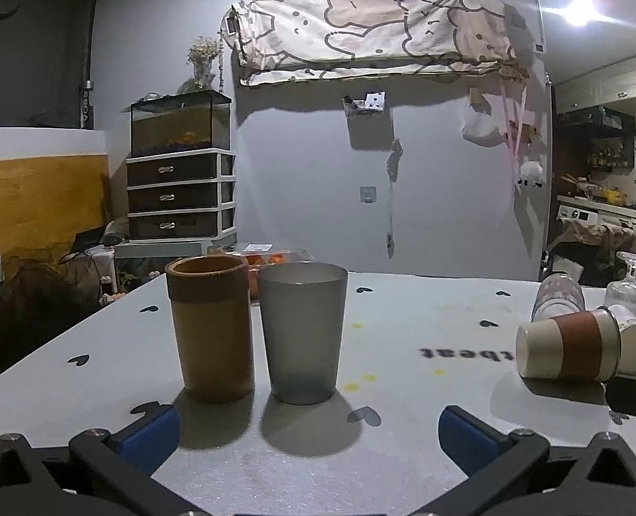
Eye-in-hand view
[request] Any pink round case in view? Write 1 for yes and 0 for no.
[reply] 0
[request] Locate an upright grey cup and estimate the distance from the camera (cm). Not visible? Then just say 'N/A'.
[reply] x=303, y=331, 31.0cm
